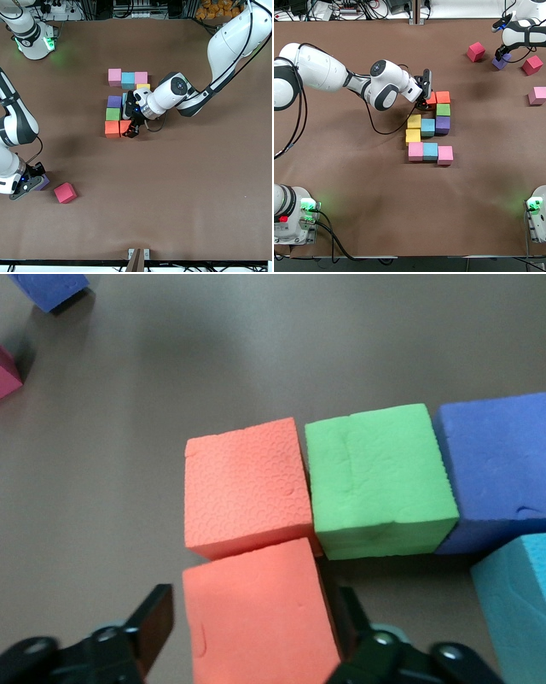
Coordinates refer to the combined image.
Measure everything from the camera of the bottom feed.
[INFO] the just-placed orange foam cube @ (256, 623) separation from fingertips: 33 mm
